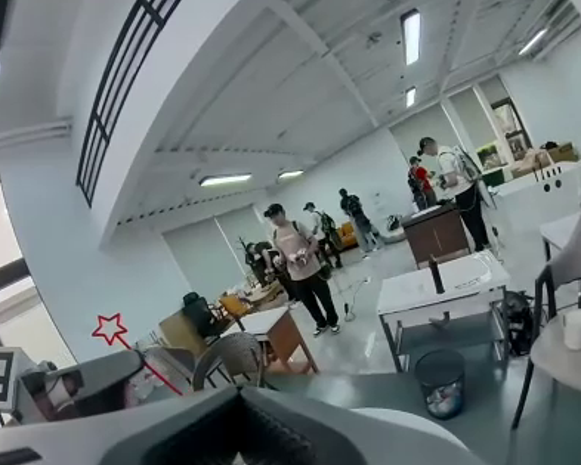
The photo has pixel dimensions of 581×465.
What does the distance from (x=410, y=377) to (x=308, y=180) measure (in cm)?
521.2

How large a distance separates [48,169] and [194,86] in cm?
371.9

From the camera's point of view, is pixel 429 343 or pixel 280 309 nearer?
pixel 429 343

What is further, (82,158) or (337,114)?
(337,114)

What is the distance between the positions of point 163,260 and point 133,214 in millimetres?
1030

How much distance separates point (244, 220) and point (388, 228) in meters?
3.545

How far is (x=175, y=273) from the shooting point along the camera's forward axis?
3.868m

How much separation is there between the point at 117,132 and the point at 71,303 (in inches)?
104.87

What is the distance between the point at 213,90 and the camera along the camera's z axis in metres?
2.024

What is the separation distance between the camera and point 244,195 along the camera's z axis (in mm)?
5987

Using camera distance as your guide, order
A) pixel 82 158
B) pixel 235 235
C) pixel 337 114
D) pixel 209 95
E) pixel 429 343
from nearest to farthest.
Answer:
pixel 429 343, pixel 209 95, pixel 82 158, pixel 337 114, pixel 235 235

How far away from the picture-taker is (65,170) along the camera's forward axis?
288.8cm

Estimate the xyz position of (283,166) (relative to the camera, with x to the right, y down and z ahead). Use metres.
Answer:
(-0.145, -1.533, 5.211)

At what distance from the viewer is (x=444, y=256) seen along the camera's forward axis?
2.915 meters

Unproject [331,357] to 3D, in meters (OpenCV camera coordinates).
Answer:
(0.476, 1.279, 2.107)

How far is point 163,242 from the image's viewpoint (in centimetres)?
393.9

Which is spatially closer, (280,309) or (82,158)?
(280,309)

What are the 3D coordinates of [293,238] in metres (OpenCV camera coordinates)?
(0.035, 0.065, 2.584)

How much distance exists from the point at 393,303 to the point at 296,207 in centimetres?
469.6

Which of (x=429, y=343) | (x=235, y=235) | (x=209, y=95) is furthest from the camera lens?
(x=235, y=235)

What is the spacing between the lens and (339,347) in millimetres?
2240

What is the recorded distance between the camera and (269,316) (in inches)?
74.60

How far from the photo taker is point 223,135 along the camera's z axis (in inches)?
115.34
